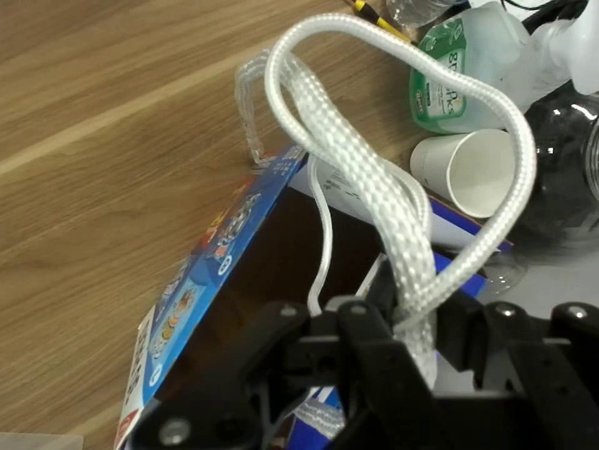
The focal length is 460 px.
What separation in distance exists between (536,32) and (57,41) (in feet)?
1.370

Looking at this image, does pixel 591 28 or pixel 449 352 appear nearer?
pixel 449 352

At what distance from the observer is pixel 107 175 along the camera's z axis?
0.466 metres

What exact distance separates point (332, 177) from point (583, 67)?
0.621 ft

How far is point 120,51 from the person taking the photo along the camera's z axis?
44.9cm

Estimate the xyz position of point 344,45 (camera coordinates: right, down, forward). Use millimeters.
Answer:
(49, -193, 494)

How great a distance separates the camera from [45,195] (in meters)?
0.457

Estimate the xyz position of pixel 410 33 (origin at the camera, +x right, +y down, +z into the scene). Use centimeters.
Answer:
(12.2, -21.0, 49.8)

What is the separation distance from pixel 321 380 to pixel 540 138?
454 mm

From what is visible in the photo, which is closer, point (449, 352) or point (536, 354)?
point (536, 354)

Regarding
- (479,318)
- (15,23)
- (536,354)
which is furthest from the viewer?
(15,23)

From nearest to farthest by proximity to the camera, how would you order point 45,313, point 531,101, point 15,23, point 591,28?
1. point 591,28
2. point 531,101
3. point 15,23
4. point 45,313

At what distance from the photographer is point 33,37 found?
43.2cm

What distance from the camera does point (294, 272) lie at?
0.525 meters

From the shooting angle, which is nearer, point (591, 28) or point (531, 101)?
point (591, 28)

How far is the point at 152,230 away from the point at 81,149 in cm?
10.3

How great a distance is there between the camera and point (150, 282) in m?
0.493

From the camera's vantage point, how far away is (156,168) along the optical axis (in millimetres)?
474

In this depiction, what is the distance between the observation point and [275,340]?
111 millimetres

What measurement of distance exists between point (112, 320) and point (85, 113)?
21.2 cm

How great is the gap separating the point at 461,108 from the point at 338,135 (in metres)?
0.313

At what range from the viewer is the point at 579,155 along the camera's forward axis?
44.4 cm

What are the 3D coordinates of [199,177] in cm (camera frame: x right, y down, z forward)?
(-10.4, -5.0, 48.6)
